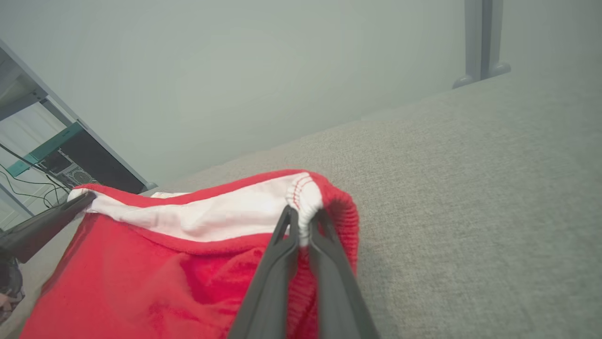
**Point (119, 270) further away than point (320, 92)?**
no

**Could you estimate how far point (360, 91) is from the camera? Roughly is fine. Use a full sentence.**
Looking through the camera, point (360, 91) is about 50 centimetres away.

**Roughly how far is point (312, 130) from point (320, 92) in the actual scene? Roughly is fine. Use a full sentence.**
The direct distance between point (312, 130) and point (320, 92) works out to 10 centimetres.

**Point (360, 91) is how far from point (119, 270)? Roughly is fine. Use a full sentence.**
Point (119, 270) and point (360, 91) sit about 49 centimetres from each other.

